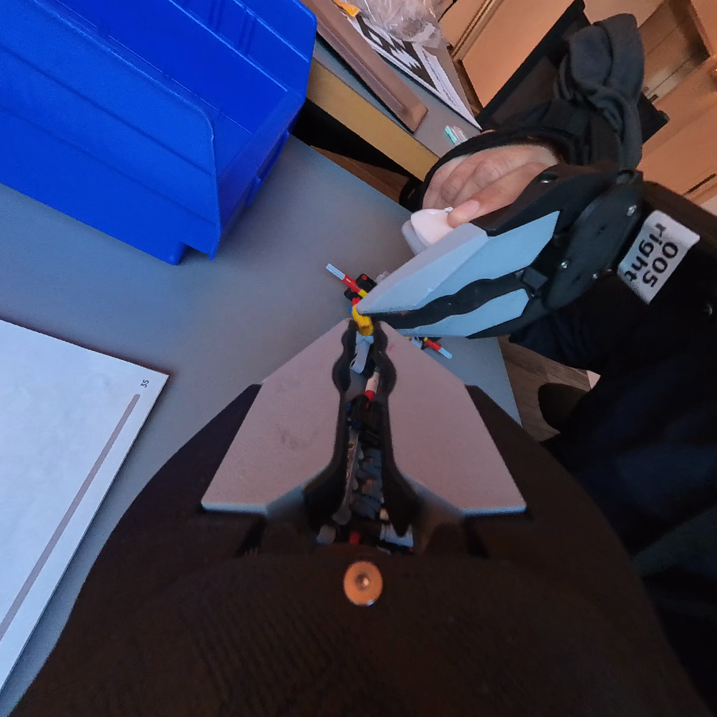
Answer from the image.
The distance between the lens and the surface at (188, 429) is 16.3 cm.
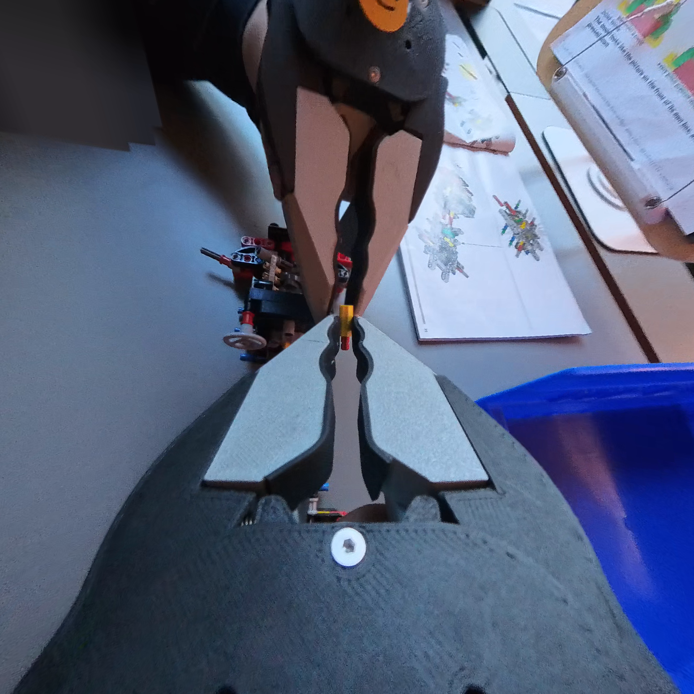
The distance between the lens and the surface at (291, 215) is 13.1 cm.
